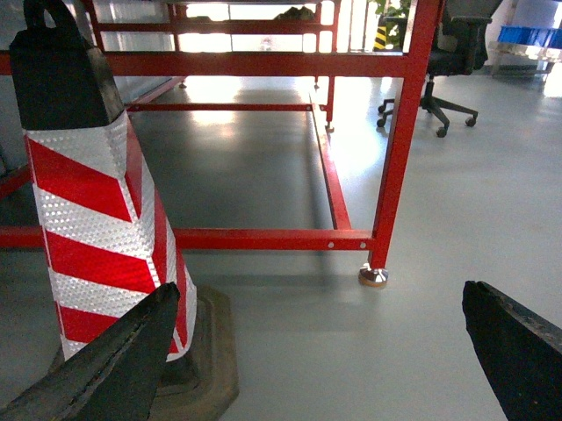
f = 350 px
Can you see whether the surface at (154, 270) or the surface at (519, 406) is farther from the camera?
The surface at (154, 270)
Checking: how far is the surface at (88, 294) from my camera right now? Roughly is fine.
Around 548mm
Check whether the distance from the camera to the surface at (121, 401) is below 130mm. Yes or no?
Yes
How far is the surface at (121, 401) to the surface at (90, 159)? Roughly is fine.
Around 477mm
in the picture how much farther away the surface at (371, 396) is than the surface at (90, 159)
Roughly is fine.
Around 218mm
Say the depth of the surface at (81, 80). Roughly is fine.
Around 438mm
